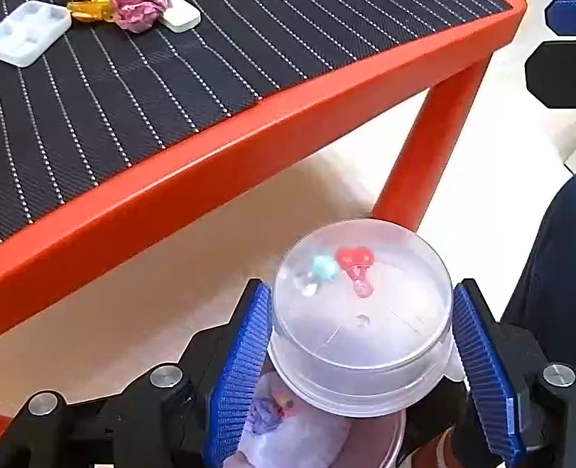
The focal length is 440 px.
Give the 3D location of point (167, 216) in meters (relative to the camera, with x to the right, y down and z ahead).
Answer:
(-0.065, -0.008, 0.228)

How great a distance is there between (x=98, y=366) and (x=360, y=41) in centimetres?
58.0

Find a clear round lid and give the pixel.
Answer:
(363, 315)

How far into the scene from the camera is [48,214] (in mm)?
195

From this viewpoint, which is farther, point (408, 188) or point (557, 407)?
point (408, 188)

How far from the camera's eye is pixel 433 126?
50.2 cm

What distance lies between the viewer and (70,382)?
1.923ft

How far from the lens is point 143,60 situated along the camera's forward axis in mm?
251

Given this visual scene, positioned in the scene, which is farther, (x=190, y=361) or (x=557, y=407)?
(x=190, y=361)

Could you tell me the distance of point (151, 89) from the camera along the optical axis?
23.7cm

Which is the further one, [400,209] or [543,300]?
[400,209]

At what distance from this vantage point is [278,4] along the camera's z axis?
289 millimetres

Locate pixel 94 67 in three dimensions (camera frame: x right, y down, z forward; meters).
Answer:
(-0.128, -0.101, 0.245)

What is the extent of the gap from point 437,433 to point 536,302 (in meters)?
0.295

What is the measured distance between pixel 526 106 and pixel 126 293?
3.237 feet

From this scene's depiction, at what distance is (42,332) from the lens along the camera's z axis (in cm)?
61.5

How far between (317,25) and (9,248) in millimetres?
240

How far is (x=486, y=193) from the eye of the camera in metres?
0.800
